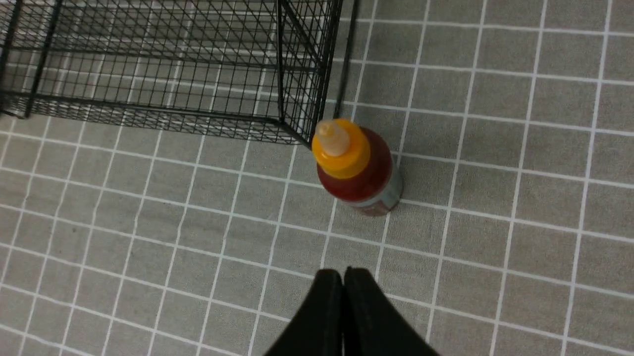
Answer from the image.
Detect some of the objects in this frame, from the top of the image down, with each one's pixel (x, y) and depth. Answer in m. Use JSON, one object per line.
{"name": "black wire basket", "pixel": [254, 69], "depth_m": 0.429}
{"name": "sauce bottle", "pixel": [355, 165], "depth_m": 0.254}

